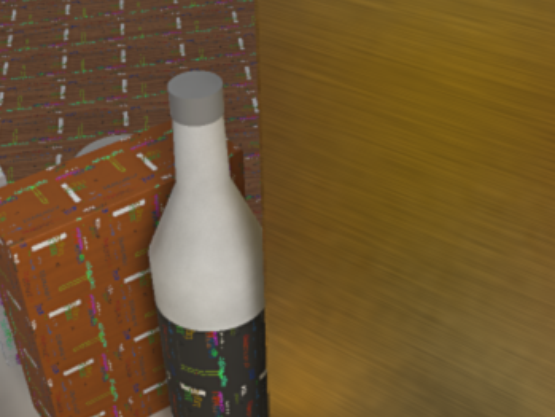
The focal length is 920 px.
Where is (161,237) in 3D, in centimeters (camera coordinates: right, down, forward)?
(-7.0, 1.8, 55.7)

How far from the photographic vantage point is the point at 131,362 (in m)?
0.662

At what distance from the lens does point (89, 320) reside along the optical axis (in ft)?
2.023

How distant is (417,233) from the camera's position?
43.6 centimetres

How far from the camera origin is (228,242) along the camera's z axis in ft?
1.788

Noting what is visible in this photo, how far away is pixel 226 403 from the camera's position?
2.009 feet

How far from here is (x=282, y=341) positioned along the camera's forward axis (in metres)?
0.544

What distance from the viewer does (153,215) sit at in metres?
0.605

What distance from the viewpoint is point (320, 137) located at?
44.2cm

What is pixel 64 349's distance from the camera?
615mm
